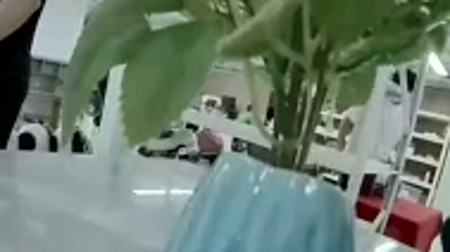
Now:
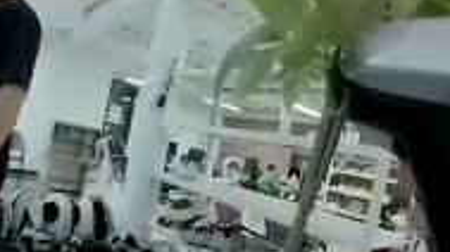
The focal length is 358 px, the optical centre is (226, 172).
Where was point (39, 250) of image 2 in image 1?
hidden
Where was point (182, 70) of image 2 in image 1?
out of view
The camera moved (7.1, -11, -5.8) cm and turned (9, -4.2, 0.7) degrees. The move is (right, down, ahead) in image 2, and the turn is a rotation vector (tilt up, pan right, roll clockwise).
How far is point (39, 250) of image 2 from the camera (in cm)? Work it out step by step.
In image 1: hidden, so can't triangulate
Estimated depth ≈ 219.2 cm
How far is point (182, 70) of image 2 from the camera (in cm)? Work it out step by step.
In image 1: out of view, so can't triangulate
Estimated depth ≈ 288.0 cm
